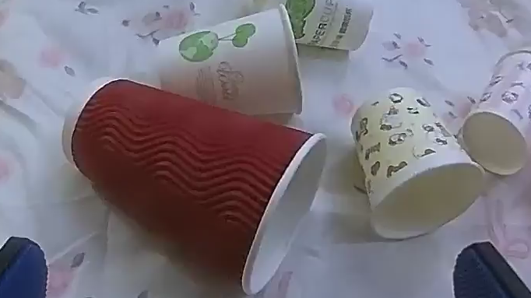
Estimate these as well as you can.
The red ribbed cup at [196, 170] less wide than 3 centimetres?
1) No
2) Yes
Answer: 1
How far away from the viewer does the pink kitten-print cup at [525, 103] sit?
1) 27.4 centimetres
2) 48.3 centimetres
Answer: 1
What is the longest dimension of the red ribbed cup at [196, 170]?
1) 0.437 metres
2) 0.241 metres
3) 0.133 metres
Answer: 3
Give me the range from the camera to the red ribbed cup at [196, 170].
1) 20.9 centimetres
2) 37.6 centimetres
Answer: 1
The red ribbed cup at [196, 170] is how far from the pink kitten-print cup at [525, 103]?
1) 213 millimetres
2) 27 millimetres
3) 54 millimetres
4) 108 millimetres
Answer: 1
